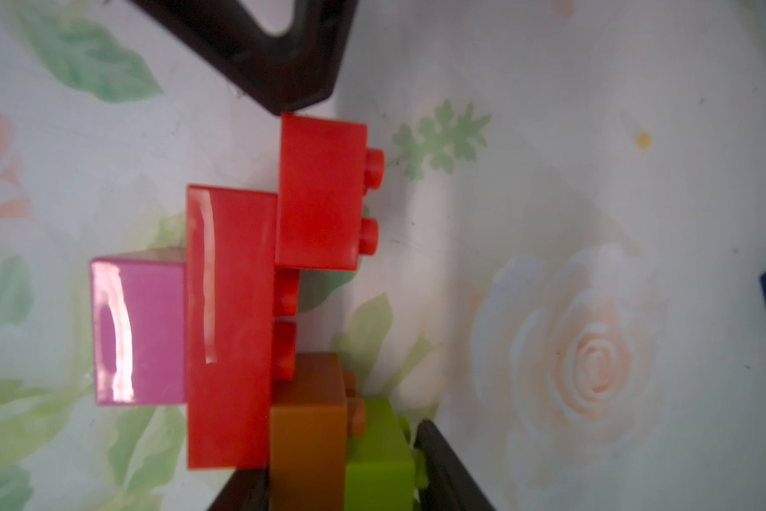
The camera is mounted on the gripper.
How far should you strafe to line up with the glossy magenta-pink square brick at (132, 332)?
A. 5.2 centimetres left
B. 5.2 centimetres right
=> A
